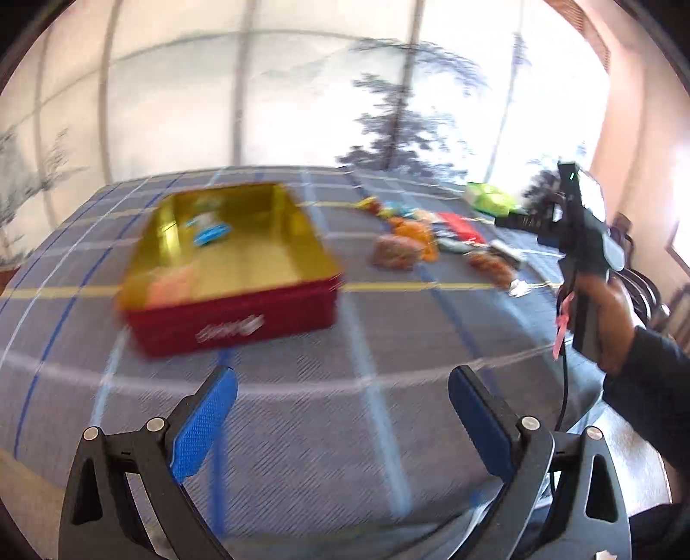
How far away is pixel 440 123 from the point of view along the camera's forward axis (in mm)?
746

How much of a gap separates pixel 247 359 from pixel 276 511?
0.366 feet

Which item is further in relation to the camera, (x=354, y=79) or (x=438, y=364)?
(x=354, y=79)

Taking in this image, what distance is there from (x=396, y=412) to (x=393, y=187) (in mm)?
525

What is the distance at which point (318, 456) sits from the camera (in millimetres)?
137

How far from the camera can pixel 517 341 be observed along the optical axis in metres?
0.234

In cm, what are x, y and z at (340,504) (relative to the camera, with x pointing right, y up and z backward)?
(-0.1, -12.0, -11.5)

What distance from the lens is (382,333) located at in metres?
0.223

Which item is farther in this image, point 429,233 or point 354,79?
point 354,79

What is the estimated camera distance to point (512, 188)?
3.303ft

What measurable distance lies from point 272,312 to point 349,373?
0.071 metres

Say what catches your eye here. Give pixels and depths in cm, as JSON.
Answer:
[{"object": "blue-wrapped snack", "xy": [211, 231], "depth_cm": 29.3}, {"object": "orange-red packet", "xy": [173, 280], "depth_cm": 20.7}, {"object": "red tin", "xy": [233, 323], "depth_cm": 17.3}]

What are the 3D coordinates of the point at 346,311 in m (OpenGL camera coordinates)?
(0.003, -0.017, -0.239)

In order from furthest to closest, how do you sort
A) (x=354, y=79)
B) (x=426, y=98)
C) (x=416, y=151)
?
(x=416, y=151) → (x=426, y=98) → (x=354, y=79)

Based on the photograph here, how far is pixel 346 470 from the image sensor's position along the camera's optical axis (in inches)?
5.19

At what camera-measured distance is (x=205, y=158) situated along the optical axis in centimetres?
67.1

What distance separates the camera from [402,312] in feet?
0.813

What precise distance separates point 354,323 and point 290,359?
0.067 m
